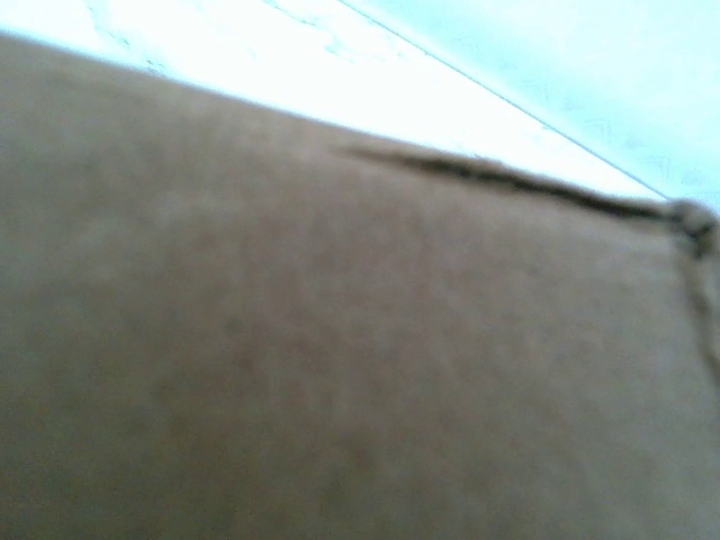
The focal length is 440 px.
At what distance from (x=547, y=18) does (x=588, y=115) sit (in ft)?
0.28

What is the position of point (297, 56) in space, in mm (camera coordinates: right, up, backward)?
(-38, 133, -270)

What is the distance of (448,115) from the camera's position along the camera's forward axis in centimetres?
30.0

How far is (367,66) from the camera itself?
291 millimetres

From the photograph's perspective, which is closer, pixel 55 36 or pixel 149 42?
pixel 55 36

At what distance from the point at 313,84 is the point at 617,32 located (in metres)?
0.22

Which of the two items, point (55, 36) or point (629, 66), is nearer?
point (55, 36)

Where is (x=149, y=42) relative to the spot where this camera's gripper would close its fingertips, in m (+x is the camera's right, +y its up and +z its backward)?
(-0.112, 0.159, -0.139)

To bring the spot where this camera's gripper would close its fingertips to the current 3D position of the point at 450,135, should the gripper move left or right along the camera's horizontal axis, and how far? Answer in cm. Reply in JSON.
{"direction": "right", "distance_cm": 5.9}

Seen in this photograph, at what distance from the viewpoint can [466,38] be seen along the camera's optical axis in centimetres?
33.5

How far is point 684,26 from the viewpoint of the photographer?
0.951 ft

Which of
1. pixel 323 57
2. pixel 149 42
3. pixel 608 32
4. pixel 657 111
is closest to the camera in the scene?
pixel 149 42

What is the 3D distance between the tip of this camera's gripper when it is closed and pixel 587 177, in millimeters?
312

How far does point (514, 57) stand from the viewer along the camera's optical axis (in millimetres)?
337

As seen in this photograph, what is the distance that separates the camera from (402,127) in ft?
0.91

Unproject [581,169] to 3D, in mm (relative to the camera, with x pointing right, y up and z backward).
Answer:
(167, 79, -332)

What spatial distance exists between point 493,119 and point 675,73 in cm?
13.4

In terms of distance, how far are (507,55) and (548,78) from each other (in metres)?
0.04

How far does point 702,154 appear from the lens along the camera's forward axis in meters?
0.36

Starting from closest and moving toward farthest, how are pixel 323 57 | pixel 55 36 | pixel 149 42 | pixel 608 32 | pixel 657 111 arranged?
pixel 55 36 < pixel 149 42 < pixel 323 57 < pixel 608 32 < pixel 657 111

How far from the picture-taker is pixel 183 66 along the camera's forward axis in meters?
0.23

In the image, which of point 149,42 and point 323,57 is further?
point 323,57

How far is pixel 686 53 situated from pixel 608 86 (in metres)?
0.05

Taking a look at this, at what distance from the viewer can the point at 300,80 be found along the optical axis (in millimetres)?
262

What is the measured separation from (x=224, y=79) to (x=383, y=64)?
0.11 meters

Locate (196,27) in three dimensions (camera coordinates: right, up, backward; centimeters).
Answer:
(-9.3, 14.0, -24.9)
